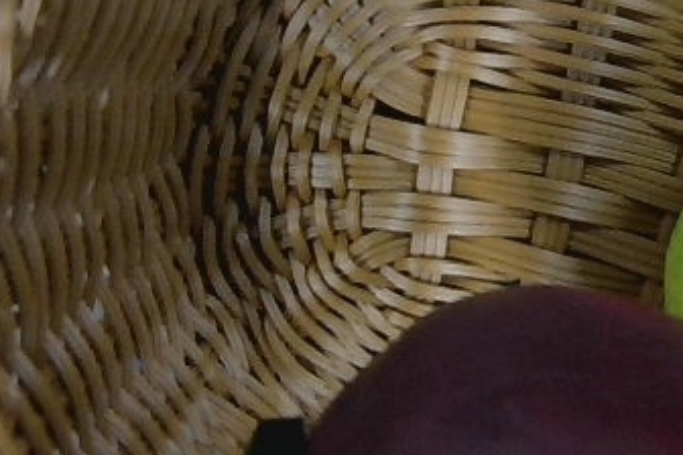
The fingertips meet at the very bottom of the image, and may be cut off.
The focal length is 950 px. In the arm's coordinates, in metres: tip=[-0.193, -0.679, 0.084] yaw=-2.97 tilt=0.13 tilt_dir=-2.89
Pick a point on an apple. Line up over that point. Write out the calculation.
Apple: at (551, 441)
Spot straight below the gripper: (476, 319)
Error right in the image ~ -0.005 m (measured in the arm's xy plane; from this camera angle, the point appears right of the landing spot)
Error up in the image ~ 0.018 m (measured in the arm's xy plane; from this camera angle, the point appears below the landing spot)
Image right, in the arm's axes = (cos(yaw), sin(yaw)) = (cos(-2.97), sin(-2.97)) = (-0.985, -0.171)
Image up, in the arm's axes = (-sin(yaw), cos(yaw)) = (0.171, -0.985)
Move = error right * image right + error up * image up = -0.005 * (-0.985, -0.171) + 0.018 * (0.171, -0.985) = (0.008, -0.017) m
Target = tip + move = (-0.193, -0.679) + (0.008, -0.017) = (-0.185, -0.696) m
Length of the move = sqrt(0.008**2 + (-0.017)**2) = 0.019 m
Lined up already (within 0.02 m)? 0.019 < 0.02, so yes
